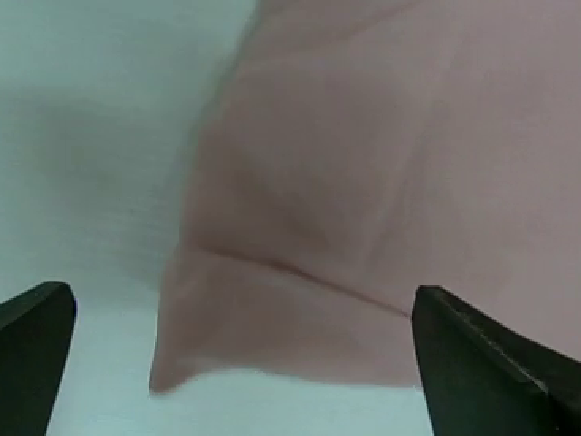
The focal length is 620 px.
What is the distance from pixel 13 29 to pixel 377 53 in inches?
4.59

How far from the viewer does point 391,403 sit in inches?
12.20

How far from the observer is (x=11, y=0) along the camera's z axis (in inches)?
7.28

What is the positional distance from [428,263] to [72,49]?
0.161 meters

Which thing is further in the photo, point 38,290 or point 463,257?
point 463,257

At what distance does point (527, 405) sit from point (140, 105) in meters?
0.161

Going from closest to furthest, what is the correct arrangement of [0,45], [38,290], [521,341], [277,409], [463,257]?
[521,341] < [38,290] < [0,45] < [463,257] < [277,409]

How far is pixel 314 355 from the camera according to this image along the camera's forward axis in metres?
0.286

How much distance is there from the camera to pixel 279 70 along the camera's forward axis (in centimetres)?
20.8

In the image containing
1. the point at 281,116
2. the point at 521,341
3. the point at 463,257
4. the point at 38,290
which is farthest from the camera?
the point at 463,257

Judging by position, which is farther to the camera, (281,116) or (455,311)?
(281,116)

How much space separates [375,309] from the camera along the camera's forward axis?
0.274 metres

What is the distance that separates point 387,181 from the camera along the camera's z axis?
0.237 meters

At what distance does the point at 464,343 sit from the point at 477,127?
133 mm

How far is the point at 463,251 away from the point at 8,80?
0.604 ft

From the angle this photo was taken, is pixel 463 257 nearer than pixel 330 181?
No

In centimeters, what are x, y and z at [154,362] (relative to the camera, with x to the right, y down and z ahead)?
(-6.1, 6.5, 27.7)

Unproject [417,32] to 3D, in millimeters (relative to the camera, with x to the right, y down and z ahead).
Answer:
(41, -61, 206)

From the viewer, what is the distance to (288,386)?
0.295 meters

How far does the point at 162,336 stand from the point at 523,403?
203 mm

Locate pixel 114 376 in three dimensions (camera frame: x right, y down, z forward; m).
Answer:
(-0.080, 0.072, 0.279)

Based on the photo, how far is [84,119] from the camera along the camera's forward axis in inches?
8.23

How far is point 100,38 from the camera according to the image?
0.195m
